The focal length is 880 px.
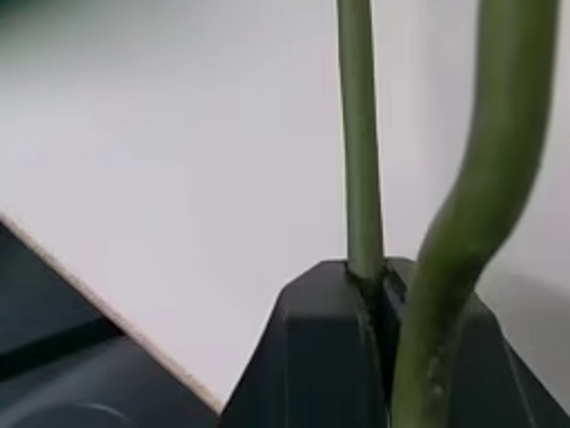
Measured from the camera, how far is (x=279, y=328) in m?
0.075

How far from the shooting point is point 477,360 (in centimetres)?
7.2

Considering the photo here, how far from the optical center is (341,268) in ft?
0.291

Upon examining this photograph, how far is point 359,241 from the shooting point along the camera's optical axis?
0.301 feet

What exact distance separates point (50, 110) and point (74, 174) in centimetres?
1.4

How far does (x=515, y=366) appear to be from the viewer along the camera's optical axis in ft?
0.235

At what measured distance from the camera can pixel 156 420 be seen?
0.333m

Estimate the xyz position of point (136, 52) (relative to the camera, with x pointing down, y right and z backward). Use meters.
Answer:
(-0.029, -0.027, -0.158)

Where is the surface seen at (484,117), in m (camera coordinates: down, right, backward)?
(-0.006, 0.012, -0.055)

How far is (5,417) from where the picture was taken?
329 mm

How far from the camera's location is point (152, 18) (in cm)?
15.6

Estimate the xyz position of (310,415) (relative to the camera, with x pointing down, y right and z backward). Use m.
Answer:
(0.015, 0.002, -0.066)

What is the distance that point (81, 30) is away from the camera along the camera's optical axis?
16.4cm
